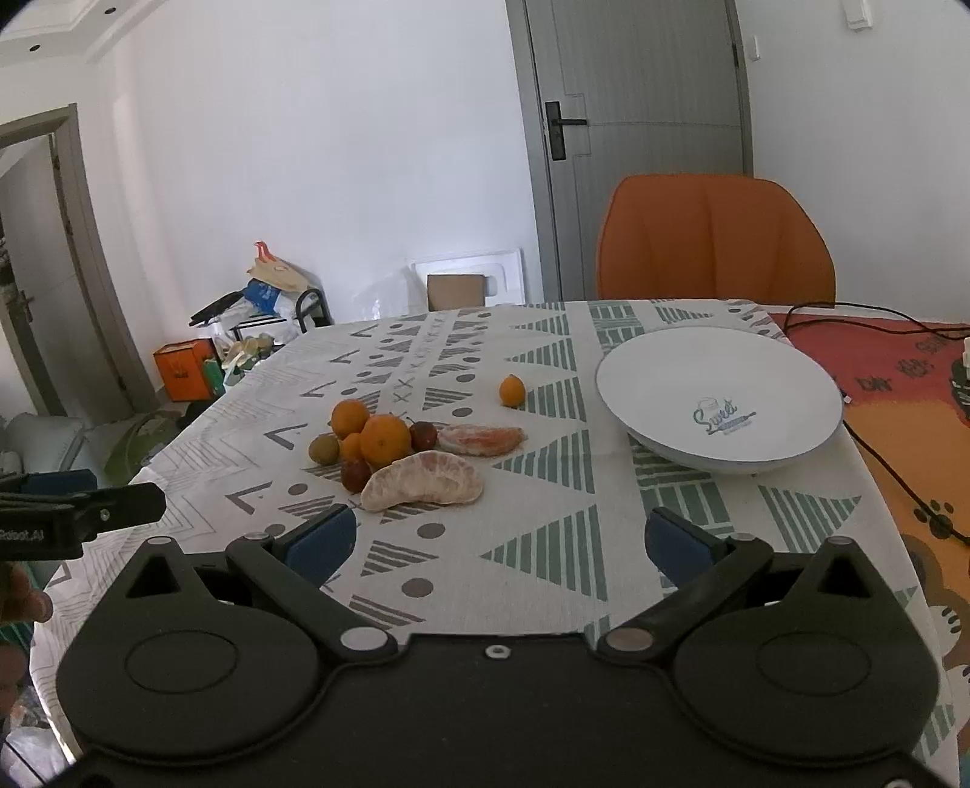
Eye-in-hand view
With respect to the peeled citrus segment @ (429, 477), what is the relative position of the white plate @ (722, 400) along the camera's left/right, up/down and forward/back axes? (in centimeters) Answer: right 24.4, up 5.4, forward 4.3
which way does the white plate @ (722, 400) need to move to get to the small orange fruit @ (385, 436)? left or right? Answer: left
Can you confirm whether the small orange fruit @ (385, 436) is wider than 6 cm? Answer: No
